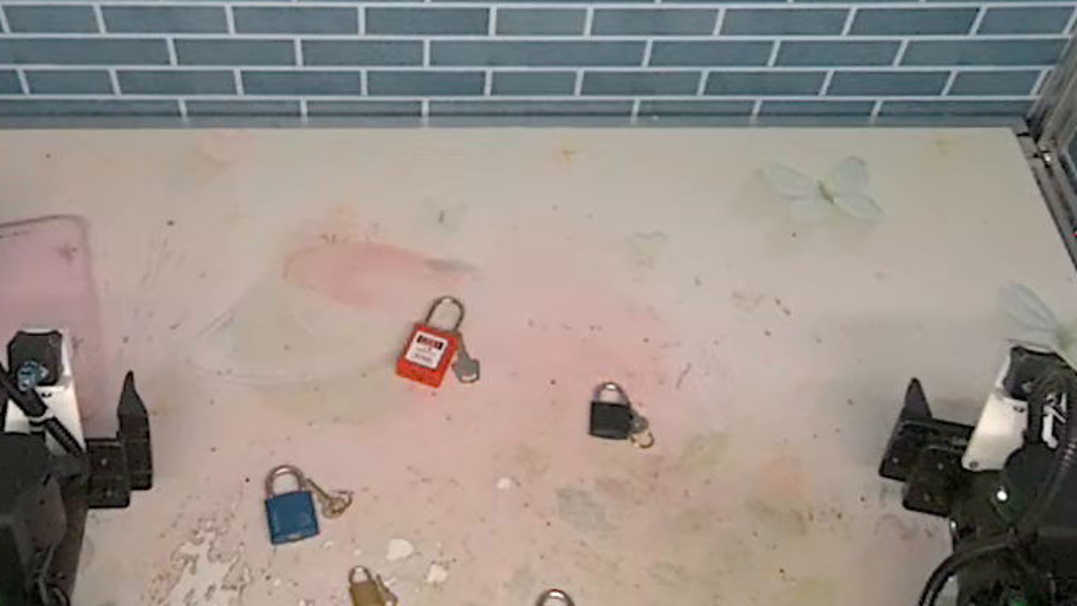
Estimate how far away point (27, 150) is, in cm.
123.4
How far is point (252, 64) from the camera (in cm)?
123.2
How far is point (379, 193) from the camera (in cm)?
119.1
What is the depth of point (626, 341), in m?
1.069
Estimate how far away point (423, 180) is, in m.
1.196
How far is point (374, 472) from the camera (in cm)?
98.2
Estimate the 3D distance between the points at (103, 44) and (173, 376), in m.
0.352
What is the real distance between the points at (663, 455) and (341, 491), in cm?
26.0
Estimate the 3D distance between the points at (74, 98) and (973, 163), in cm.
91.0
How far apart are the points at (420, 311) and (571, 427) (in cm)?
16.7
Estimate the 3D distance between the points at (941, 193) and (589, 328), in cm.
39.9
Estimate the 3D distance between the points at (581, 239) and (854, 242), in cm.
25.8
